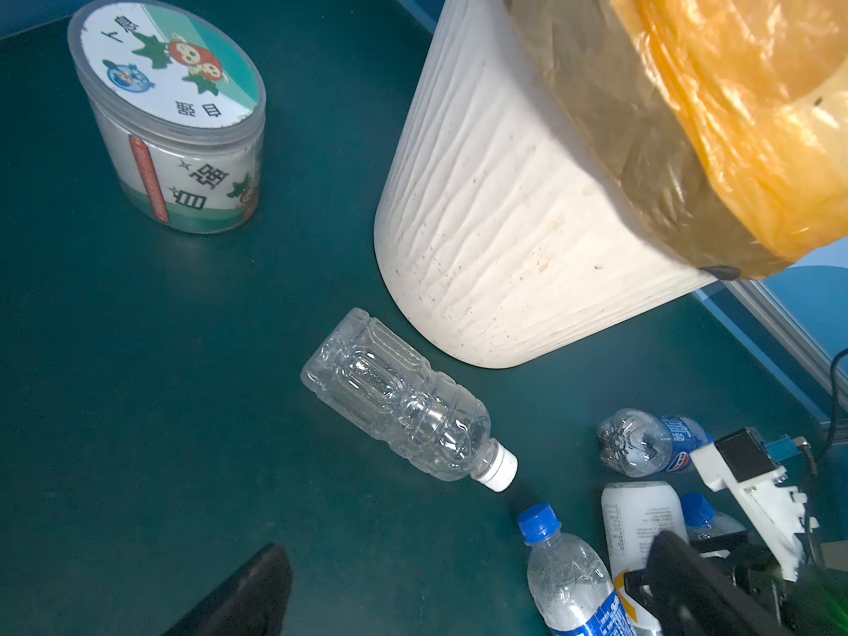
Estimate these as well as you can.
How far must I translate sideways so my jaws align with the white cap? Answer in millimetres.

Right by 26 mm.

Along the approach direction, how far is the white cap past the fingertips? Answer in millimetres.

Around 126 mm.

